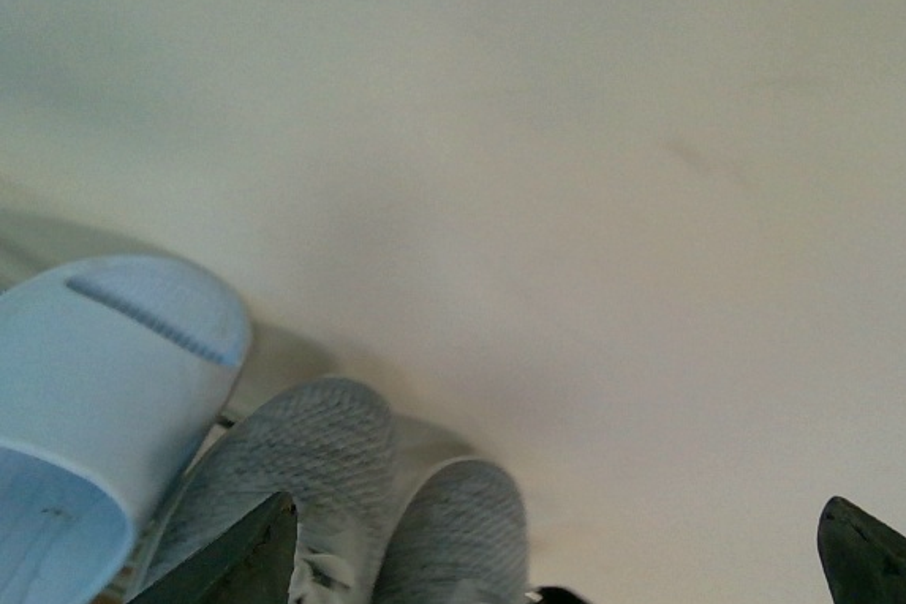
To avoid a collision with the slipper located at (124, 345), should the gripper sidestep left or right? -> right
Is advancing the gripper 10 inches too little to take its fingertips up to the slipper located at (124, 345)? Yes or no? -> no
